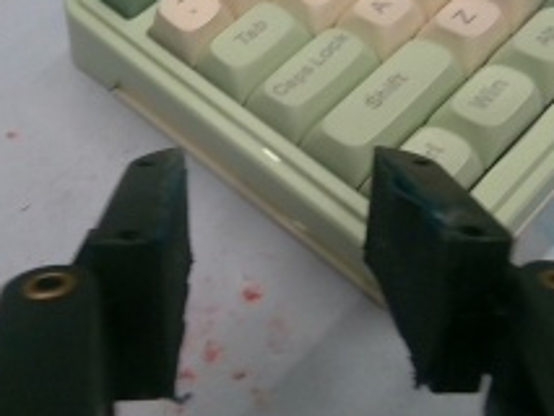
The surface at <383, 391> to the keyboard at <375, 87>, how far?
2.8 inches
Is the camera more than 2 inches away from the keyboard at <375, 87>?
yes
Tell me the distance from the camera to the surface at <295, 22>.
5.9 inches
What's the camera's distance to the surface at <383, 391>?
5.1 inches
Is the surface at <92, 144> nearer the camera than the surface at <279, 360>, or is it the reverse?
the surface at <279, 360>
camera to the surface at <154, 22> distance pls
6.1 inches
